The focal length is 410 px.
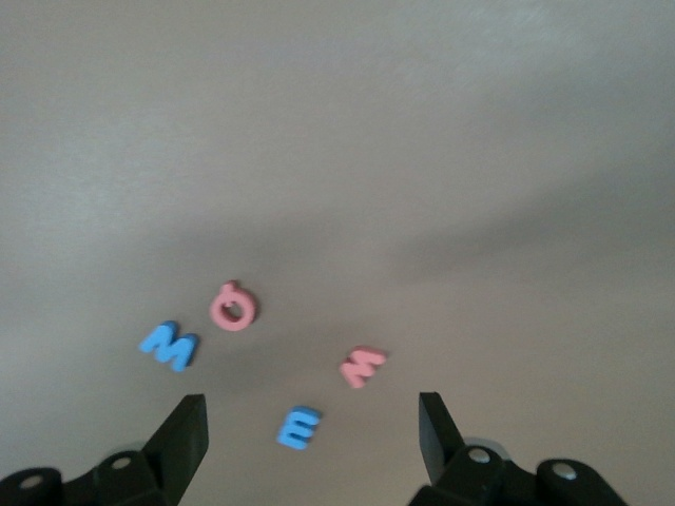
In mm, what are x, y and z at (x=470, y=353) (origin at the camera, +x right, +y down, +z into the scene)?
(105, 79, 326)

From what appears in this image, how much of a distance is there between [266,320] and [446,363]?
0.148m

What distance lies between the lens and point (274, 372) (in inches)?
13.13

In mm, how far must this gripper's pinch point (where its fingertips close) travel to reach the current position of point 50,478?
88

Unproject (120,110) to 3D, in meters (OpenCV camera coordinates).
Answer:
(-0.151, -0.100, 0.280)

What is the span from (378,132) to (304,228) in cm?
8.5

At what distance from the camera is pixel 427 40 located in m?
0.264

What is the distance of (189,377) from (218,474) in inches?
4.00

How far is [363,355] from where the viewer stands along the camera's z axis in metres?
0.319

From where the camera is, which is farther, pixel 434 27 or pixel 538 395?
pixel 538 395

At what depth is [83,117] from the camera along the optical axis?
0.281 metres

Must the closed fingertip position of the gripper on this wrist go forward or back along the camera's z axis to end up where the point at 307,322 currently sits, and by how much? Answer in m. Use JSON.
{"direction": "forward", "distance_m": 0.156}

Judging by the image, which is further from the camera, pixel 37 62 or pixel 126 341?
pixel 126 341

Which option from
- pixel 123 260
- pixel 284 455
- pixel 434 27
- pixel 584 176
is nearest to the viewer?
pixel 434 27

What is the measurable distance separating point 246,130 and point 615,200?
0.267 meters

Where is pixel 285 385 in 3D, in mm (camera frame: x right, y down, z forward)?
(-45, 108, 336)

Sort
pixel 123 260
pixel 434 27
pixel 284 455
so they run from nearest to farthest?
pixel 434 27, pixel 123 260, pixel 284 455

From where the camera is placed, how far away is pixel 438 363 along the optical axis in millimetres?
328

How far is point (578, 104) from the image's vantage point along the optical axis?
273 millimetres

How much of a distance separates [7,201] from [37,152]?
46mm

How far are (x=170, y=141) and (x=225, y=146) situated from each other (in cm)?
3.9

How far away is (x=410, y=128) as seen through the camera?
27.9cm

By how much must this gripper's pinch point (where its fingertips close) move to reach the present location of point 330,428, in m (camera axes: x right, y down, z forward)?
(0.003, 0.089, 0.184)

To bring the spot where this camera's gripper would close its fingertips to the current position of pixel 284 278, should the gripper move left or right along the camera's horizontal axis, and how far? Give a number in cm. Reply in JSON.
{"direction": "left", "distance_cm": 3.1}

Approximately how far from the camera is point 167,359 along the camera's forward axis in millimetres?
326

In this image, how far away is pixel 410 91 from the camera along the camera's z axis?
273mm

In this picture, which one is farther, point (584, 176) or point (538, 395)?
point (538, 395)
